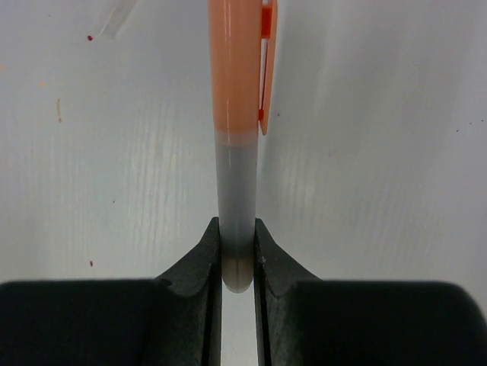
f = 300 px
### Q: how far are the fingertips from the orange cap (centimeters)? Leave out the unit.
9.8

